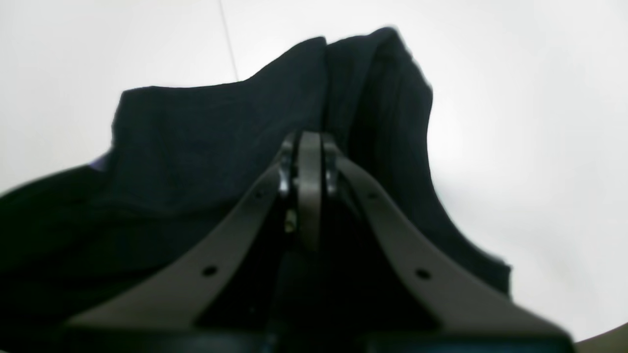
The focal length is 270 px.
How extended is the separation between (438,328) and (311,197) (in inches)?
2.31

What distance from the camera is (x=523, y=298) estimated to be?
7.17 inches

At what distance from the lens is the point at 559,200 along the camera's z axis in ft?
0.579

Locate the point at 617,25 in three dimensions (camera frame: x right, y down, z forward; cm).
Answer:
(19.7, -9.9, 16.9)

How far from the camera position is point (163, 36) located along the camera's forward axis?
227 millimetres

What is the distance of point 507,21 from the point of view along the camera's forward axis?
181 mm

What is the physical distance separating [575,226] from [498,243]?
4.8cm

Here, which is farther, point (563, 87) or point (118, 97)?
point (118, 97)

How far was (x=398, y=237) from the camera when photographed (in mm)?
68

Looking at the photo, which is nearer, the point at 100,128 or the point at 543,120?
the point at 543,120

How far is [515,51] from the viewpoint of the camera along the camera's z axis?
180 millimetres

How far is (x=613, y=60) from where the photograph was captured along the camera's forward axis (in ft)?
0.557

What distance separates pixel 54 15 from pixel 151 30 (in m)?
0.111

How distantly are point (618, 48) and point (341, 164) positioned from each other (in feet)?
0.703

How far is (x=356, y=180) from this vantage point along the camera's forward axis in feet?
0.300

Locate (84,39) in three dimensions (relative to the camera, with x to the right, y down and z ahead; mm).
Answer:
(-211, -126, 243)

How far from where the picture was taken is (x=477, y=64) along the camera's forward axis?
185 millimetres

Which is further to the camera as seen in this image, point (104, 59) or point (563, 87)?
point (104, 59)

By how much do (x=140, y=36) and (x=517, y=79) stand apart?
0.978 ft

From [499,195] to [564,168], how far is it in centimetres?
4.3

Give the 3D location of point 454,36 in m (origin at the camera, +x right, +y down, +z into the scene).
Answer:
(0.098, -0.099, 0.187)
